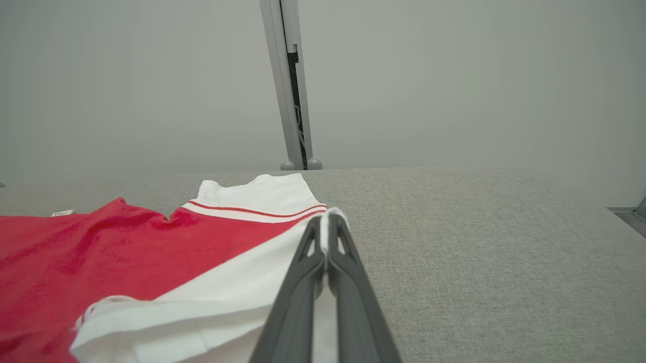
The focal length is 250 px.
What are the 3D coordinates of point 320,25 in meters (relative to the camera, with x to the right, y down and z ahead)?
(-0.005, -0.349, 0.495)

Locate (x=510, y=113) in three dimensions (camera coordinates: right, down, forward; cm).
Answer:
(43.6, -20.0, 57.1)

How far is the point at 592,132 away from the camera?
581 millimetres

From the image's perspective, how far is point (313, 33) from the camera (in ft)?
1.654

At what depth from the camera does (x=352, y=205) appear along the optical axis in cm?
28.3

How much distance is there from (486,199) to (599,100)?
0.552 metres

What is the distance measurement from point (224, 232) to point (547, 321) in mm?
271

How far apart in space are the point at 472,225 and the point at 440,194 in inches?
2.27

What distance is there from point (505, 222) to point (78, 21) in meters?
0.841

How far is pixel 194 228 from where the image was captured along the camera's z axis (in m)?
0.253

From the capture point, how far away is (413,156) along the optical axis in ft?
2.122

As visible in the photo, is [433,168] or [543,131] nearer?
[433,168]

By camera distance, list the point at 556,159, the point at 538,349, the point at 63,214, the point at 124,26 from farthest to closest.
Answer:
the point at 556,159, the point at 124,26, the point at 63,214, the point at 538,349

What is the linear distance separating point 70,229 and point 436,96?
0.655 meters

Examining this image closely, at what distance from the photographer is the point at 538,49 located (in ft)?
1.613

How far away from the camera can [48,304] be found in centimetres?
19.0

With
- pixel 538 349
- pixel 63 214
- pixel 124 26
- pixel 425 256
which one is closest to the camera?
pixel 538 349

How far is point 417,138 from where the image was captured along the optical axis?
2.031 feet

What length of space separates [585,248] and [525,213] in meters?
0.058

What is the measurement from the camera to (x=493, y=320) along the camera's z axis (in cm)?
17.0

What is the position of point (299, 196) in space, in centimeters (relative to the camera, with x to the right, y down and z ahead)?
(-2.9, -0.4, 29.7)

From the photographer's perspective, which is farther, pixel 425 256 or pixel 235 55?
pixel 235 55

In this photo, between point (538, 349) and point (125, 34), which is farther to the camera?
point (125, 34)
